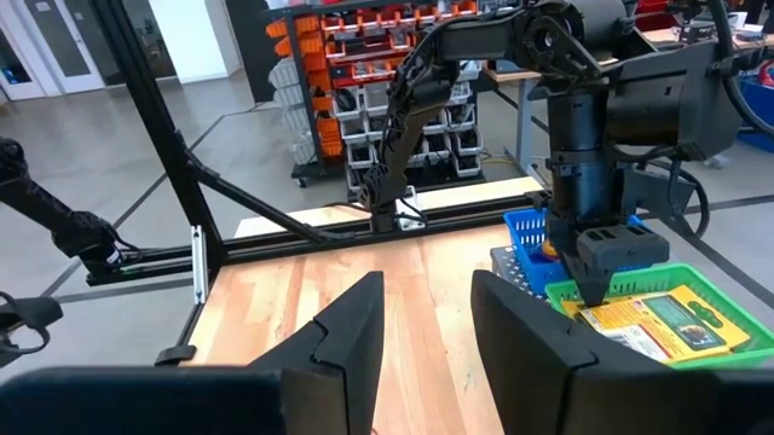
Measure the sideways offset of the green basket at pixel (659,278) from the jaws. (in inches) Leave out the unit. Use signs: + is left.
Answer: -10.2
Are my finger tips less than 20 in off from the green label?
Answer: Yes
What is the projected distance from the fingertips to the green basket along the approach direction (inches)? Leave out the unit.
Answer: 9.7
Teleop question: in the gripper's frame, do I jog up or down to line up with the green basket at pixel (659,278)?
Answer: down
